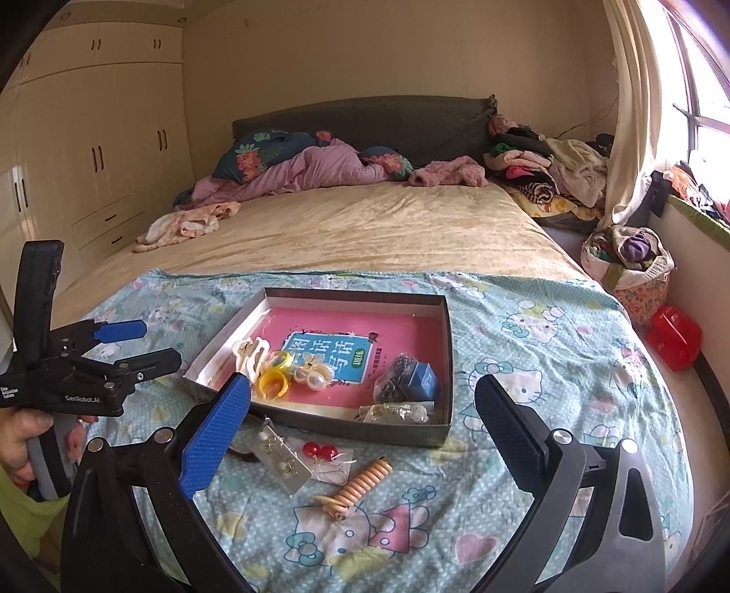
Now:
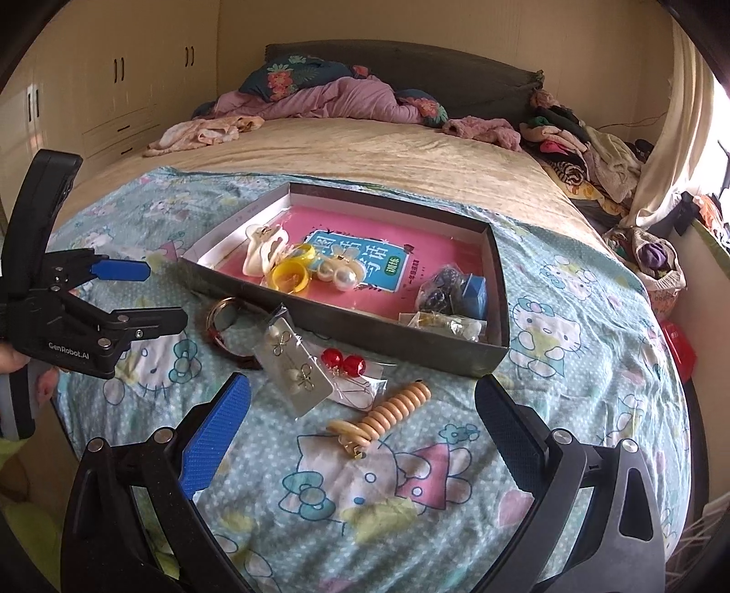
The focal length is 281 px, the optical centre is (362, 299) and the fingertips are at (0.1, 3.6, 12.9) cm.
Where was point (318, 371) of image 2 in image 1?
[299, 462]
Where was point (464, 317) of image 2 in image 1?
[414, 401]
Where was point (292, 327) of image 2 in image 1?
[276, 431]
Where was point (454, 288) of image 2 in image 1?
[404, 377]
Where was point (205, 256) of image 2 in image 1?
[203, 371]
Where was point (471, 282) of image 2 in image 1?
[417, 371]
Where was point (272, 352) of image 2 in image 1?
[264, 451]
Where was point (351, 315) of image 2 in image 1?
[320, 417]
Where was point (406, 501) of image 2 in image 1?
[377, 549]
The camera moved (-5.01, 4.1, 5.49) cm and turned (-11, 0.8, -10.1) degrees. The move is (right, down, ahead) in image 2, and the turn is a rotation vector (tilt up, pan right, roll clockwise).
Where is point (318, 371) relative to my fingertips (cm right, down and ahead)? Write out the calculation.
In image 1: (299, 462)
Lens distortion: too large to triangulate
Estimated depth ≈ 17.9 cm
Right of the camera = (x − centre x) × depth ÷ focal length = (318 − 362) × 17.9 ÷ 281 = -2.8 cm
Down from the camera = (y − centre y) × depth ÷ focal length = (371 − 299) × 17.9 ÷ 281 = 4.6 cm
From the fingertips = (right, down, depth) − fingertips = (-2.8, 4.6, 17.9) − (0.1, 3.6, 12.9) = (-2.9, 1.0, 5.0) cm
Would the fingertips close on that exact spot? no
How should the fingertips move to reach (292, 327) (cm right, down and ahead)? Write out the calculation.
In image 1: (276, 431)
Lens distortion: too large to triangulate
Estimated depth ≈ 19.3 cm
Right of the camera ≈ -5.0 cm
Down from the camera ≈ 1.9 cm
From the fingertips = (right, down, depth) − fingertips = (-5.0, 1.9, 19.3) − (0.1, 3.6, 12.9) = (-5.1, -1.7, 6.4) cm
Would the fingertips close on that exact spot? no
